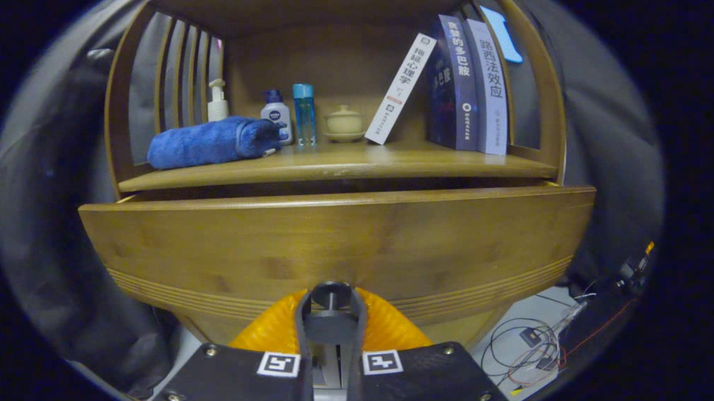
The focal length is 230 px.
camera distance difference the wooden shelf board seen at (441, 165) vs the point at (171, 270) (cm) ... 6.2
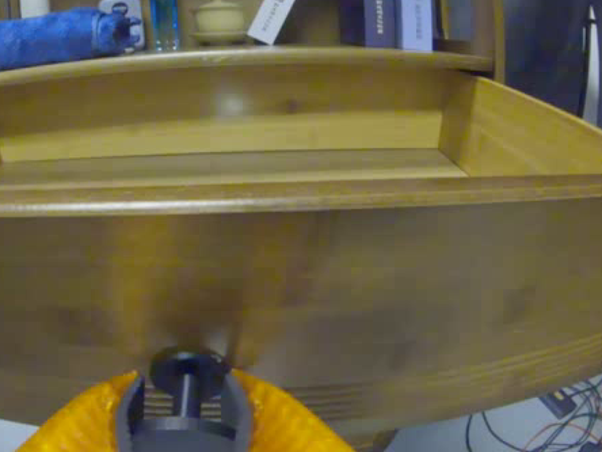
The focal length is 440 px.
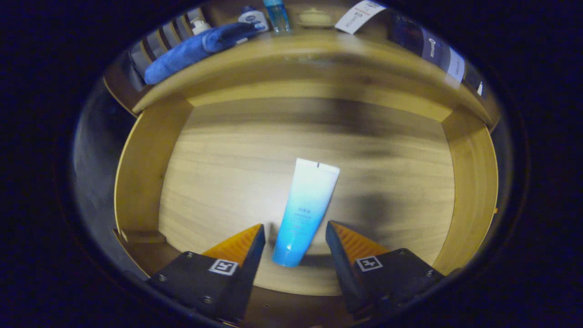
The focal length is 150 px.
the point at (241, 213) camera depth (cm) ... 17.2
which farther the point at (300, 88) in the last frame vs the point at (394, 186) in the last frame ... point at (300, 88) in the last frame
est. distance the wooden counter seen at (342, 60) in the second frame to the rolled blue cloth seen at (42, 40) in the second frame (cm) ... 27.7
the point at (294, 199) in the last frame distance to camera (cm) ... 14.9
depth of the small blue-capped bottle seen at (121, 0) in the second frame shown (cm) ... 50.6
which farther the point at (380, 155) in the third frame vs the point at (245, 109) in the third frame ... point at (245, 109) in the third frame
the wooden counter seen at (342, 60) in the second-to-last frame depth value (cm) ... 35.1
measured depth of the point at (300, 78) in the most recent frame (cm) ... 16.2
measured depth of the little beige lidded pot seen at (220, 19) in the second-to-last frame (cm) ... 52.3
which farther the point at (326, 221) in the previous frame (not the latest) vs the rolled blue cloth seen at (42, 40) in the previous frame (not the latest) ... rolled blue cloth seen at (42, 40) in the previous frame (not the latest)
